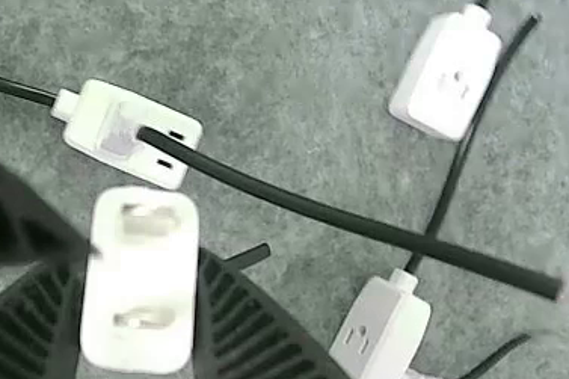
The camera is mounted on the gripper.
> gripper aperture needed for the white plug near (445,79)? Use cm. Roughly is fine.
roughly 3 cm
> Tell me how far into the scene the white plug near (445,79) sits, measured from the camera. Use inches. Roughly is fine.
roughly 12 in
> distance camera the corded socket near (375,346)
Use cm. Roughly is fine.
roughly 29 cm
